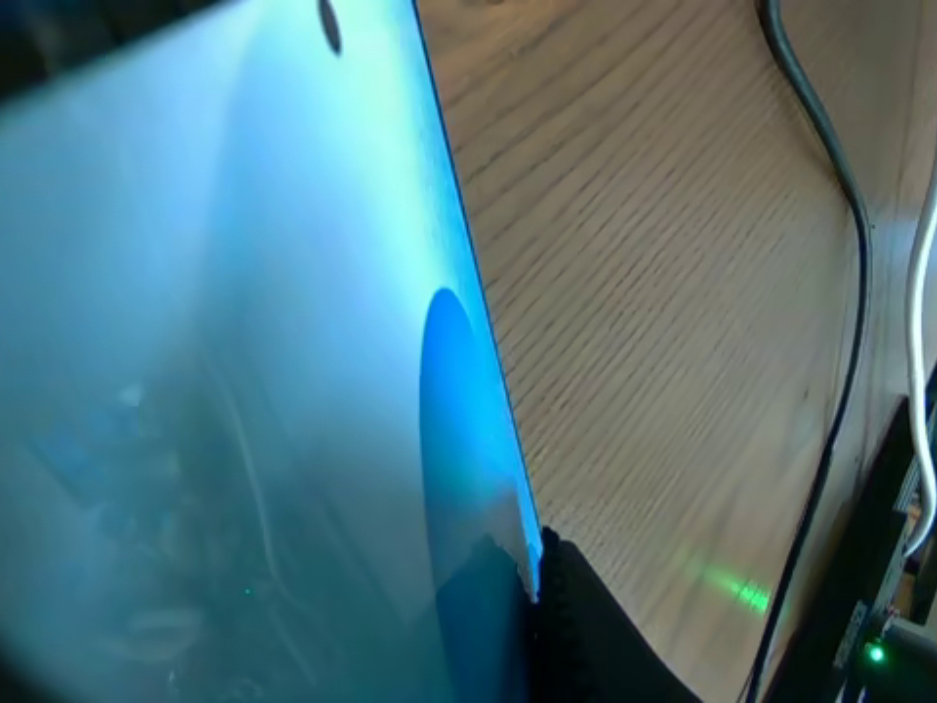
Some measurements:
Is the phone at (202, 479) to the gripper's left or to its right?
[1] right
[2] left
Answer: 2
Give me the range from the camera to the phone at (202, 479).
[1] 32 millimeters
[2] 74 millimeters
[3] 49 millimeters
Answer: 2
